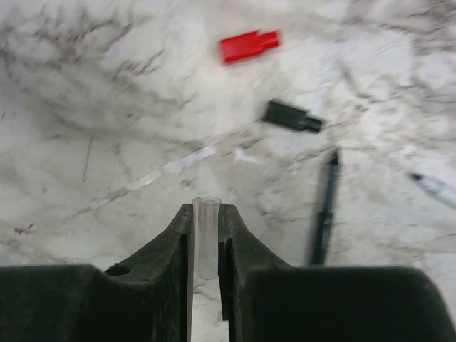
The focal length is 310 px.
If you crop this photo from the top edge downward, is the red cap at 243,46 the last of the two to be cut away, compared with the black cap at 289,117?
No.

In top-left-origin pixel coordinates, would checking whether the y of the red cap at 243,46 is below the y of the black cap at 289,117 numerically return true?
Yes.

